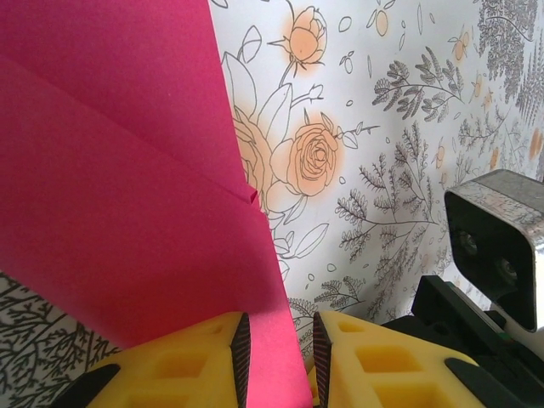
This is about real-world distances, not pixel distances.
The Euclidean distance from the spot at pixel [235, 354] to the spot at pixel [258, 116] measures 6.4 cm.
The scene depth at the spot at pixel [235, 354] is 7.6 cm.
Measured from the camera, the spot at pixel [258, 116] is 9.8 cm away.
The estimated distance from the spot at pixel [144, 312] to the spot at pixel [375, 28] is 13.0 cm.
